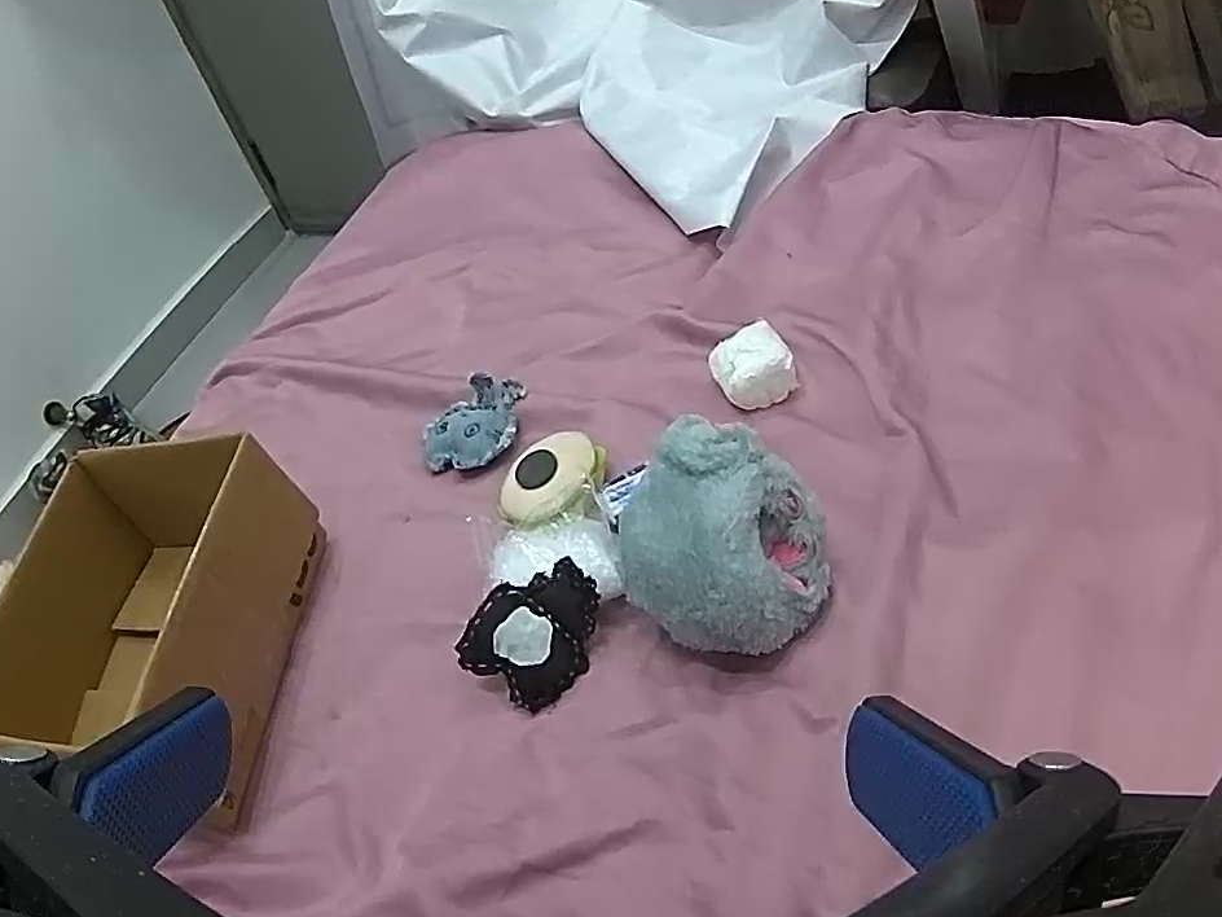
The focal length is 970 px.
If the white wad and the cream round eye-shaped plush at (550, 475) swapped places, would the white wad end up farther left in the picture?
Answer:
yes
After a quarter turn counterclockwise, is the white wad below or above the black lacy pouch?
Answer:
above
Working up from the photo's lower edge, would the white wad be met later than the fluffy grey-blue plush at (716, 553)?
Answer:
yes
